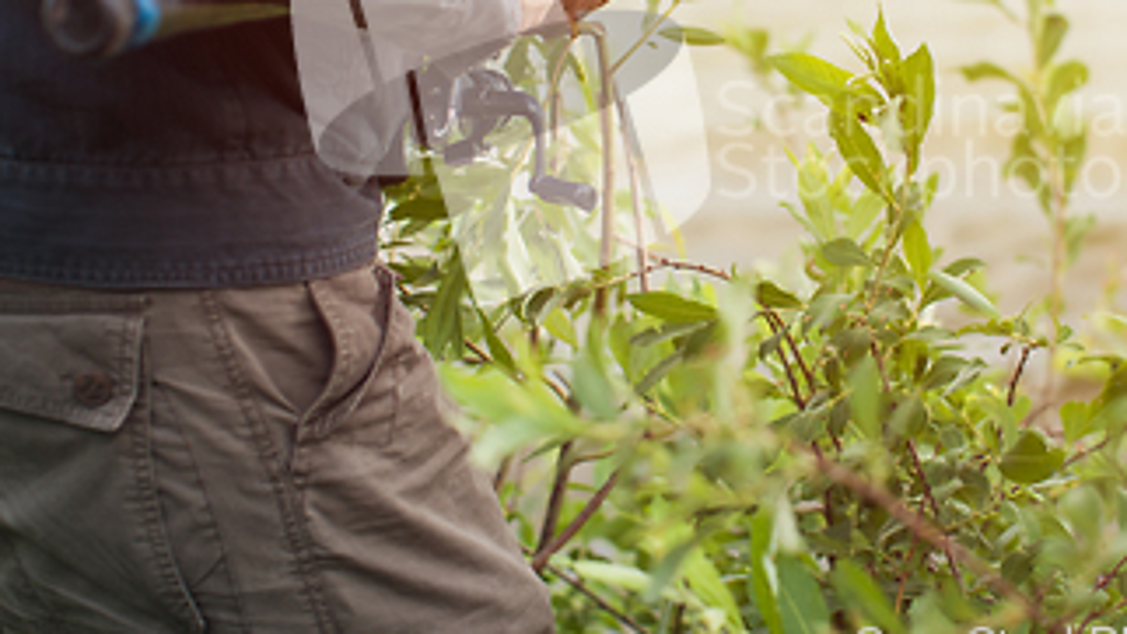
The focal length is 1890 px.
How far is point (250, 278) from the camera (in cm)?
101.1
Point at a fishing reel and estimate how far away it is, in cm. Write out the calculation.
Position in the image: (481, 120)
Edges: (411, 75), (596, 197)
Apparent size = √((596 − 411)² + (197 − 75)²) = 222 px
True size ≈ 13.6 cm
Depth = focal length × true size ÷ apparent size = 1890 × 13.6 ÷ 222 = 115.8 cm
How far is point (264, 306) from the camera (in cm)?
101.8
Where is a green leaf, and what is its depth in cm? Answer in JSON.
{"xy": [764, 572], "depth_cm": 87.8}
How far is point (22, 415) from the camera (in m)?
1.012
